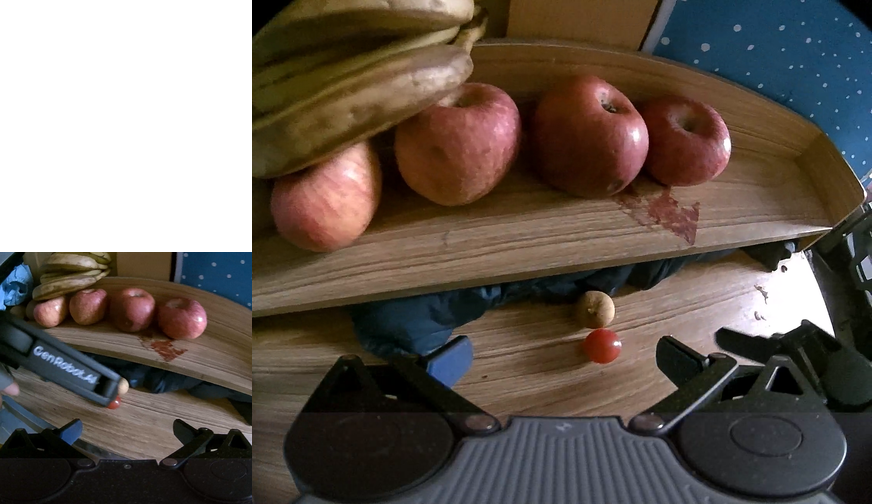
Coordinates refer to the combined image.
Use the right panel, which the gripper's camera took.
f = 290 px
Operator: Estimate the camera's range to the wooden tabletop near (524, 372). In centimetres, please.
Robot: About 18.4 cm.
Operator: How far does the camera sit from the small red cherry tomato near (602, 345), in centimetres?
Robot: I'd estimate 18.4 cm.
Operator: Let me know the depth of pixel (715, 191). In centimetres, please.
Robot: Approximately 20.2 cm.
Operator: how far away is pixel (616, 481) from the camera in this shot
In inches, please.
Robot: Roughly 1.6 in.
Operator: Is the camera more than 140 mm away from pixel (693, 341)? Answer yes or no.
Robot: Yes
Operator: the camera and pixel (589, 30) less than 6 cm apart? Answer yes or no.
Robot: No
